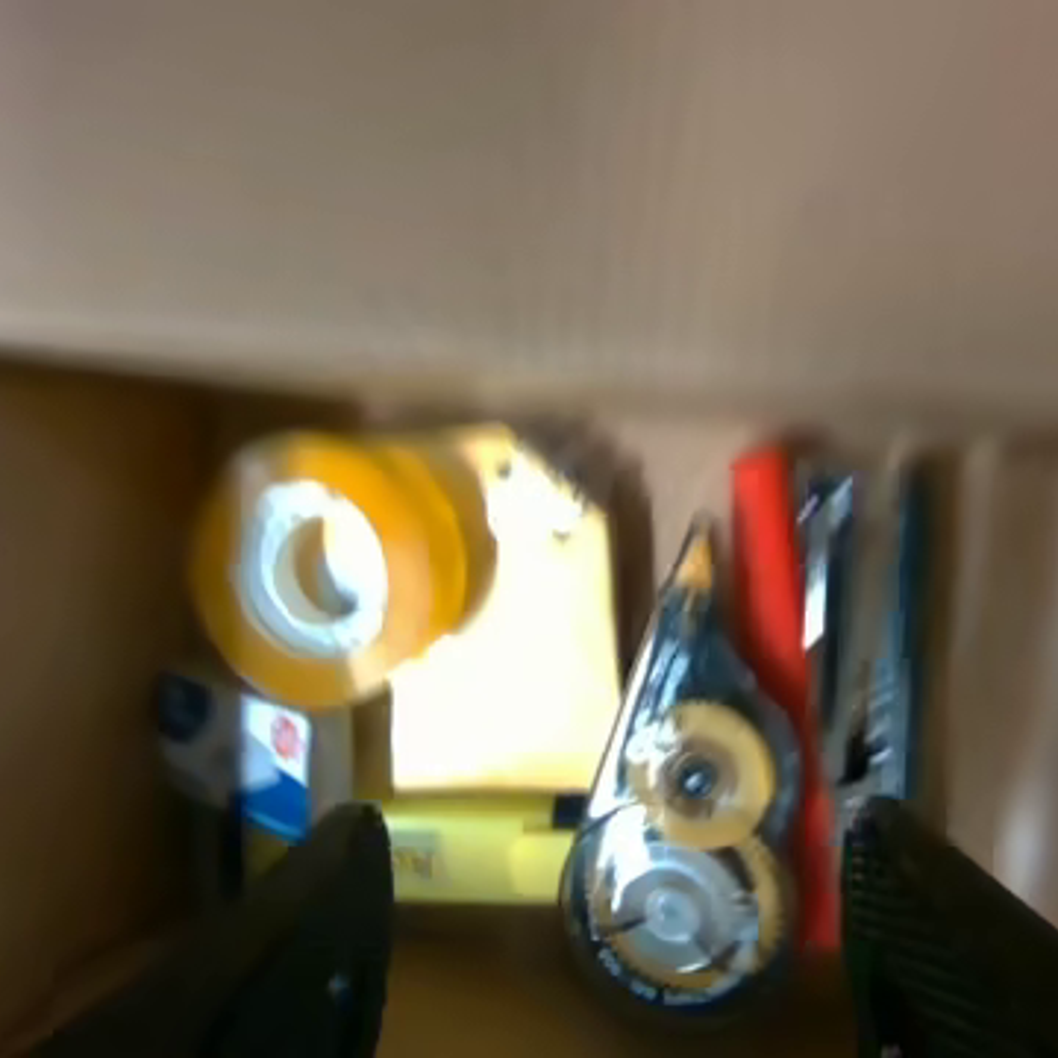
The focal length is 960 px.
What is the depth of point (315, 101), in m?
0.12
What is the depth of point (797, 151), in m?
0.11
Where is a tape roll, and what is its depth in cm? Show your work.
Location: (327, 548)
Endpoints: (218, 646), (428, 471)
Apparent span = √((428 - 218)² + (646 - 471)²) = 273 px
Actual span ≈ 6.0 cm
Distance = focal length · actual span / apparent span = 960 · 6.0 / 273 = 21.1 cm
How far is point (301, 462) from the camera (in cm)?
20.2
